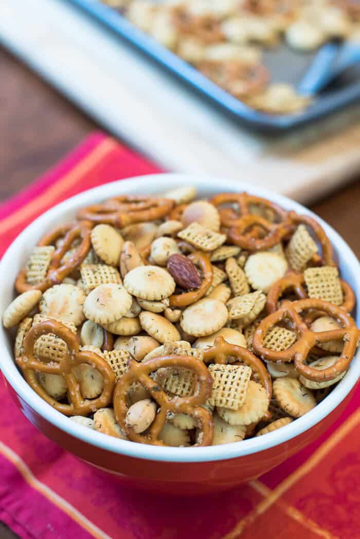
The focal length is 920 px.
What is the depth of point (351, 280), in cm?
47.2
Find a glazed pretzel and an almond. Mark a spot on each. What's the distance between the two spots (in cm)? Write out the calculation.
Glazed pretzel: pixel (165, 398), depth: about 40.3 cm
Almond: pixel (183, 272), depth: about 43.9 cm
Difference in the image plane: about 5.6 cm
Depth difference = 43.9 - 40.3 = 3.6 cm
Straight-line distance = sqrt(difference in the image plane^2 + depth difference^2) = sqrt(5.6^2 + 3.6^2) = 6.7 cm
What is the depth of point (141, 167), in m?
0.65
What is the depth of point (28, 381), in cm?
41.9
